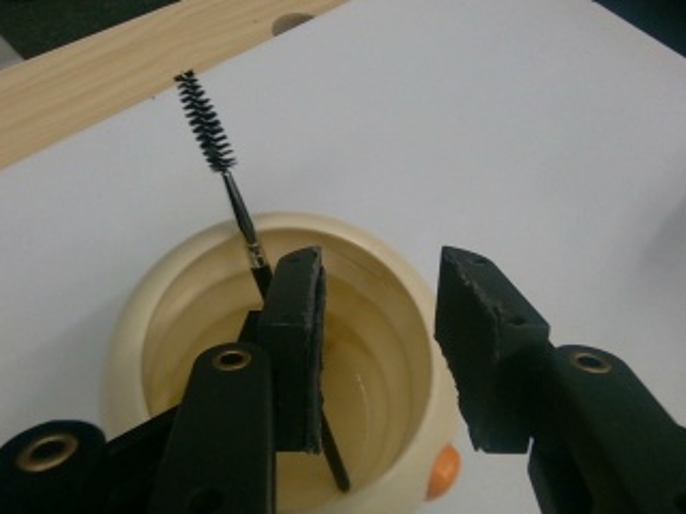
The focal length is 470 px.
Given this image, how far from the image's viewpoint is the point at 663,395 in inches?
9.85

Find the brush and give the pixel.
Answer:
[211,121]

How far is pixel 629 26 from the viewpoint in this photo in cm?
42.5

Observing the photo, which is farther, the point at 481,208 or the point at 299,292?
the point at 481,208

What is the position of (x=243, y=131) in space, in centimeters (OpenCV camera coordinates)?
(-6.2, -7.8, 29.0)

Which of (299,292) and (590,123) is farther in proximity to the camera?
(590,123)

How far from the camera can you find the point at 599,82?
0.38 meters

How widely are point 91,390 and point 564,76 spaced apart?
1.289 feet

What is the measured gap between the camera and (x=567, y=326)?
0.26 metres

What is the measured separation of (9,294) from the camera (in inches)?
8.56

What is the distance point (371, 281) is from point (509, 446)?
84 millimetres

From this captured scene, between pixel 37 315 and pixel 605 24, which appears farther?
pixel 605 24

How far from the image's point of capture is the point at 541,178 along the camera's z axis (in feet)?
1.03

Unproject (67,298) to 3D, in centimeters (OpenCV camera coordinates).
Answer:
(-13.2, 2.0, 22.1)

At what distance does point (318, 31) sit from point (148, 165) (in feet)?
0.57

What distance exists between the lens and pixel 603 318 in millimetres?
267

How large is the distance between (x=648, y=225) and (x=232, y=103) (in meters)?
0.29

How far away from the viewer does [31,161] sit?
0.837ft

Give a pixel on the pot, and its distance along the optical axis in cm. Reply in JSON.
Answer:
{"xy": [153, 311], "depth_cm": 12.4}
